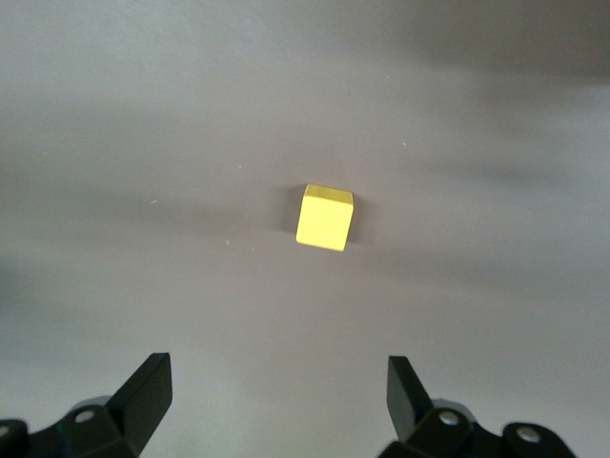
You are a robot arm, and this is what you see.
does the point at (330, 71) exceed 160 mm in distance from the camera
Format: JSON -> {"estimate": true}
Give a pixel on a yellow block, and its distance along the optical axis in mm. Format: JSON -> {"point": [326, 218], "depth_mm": 363}
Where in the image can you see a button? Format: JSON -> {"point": null}
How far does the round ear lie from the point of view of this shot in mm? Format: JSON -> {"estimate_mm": null}
